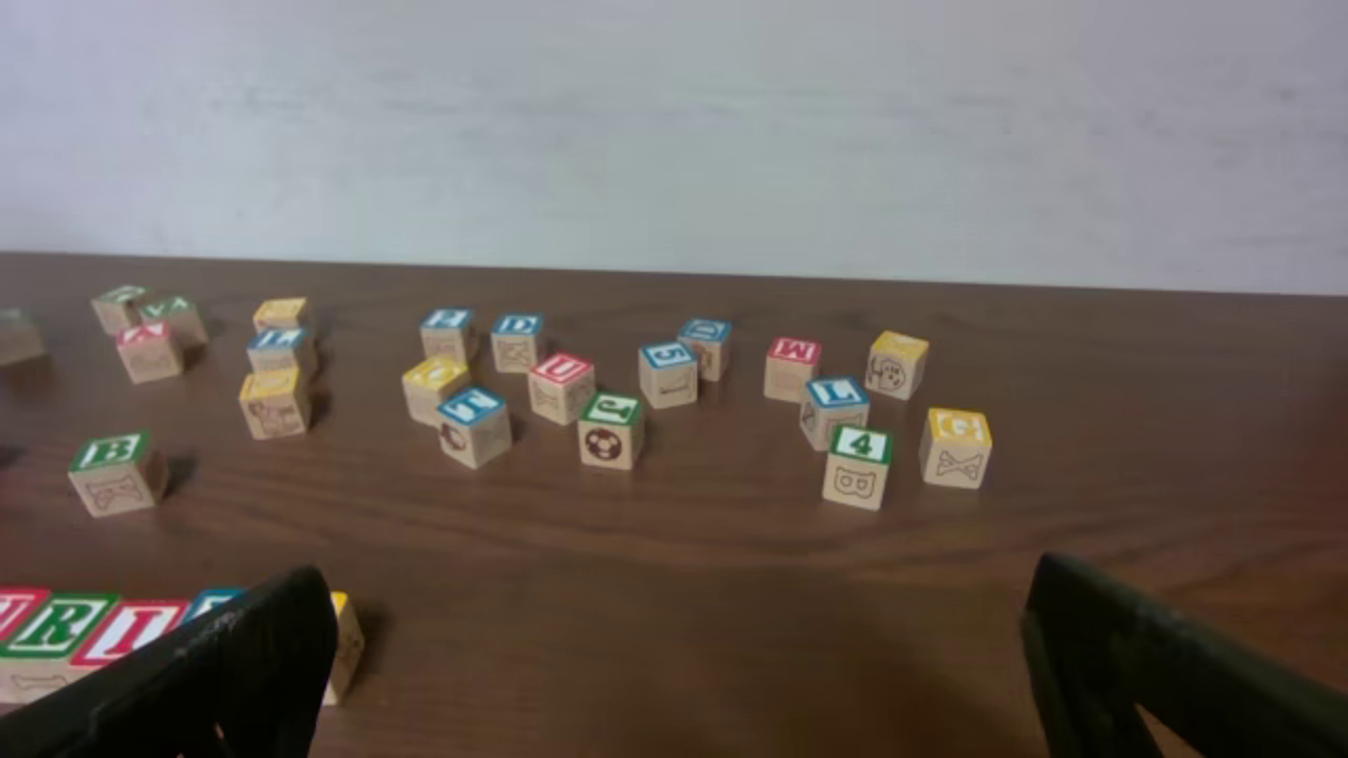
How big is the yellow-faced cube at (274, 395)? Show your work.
Real span ≈ 4.1 cm
Opposite edges: (270, 371), (281, 437)
Span in the image = √((281 − 270)² + (437 − 371)²) = 67 px
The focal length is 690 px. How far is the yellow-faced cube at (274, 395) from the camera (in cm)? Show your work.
Distance from the camera = focal length × real span / span in the image = 690 × 4.1 / 67 = 42.2 cm
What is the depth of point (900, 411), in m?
0.435
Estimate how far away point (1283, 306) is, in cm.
57.5
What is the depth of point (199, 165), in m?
0.616
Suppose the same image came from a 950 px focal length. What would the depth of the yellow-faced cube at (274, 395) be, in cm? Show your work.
Distance from the camera = focal length × real span / span in the image = 950 × 4.1 / 67 = 58.1 cm
